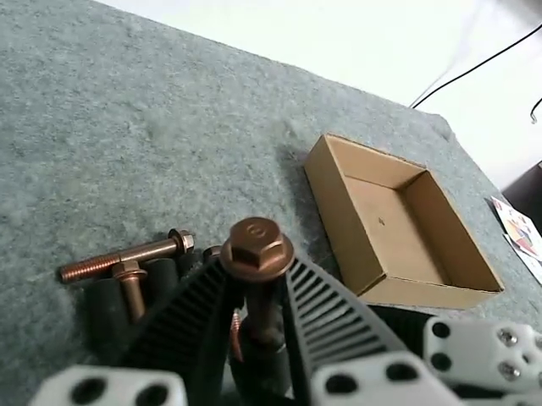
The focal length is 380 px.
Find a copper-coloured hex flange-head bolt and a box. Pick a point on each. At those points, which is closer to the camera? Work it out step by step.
Copper-coloured hex flange-head bolt: pixel (257, 254), depth ≈ 10.7 cm
Box: pixel (403, 247), depth ≈ 37.8 cm
Comparison: 10.7 < 37.8
Closer: copper-coloured hex flange-head bolt
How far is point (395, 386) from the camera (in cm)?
7.0
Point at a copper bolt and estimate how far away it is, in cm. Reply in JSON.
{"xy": [179, 241], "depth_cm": 23.9}
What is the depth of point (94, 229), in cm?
23.1
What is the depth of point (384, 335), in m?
0.084
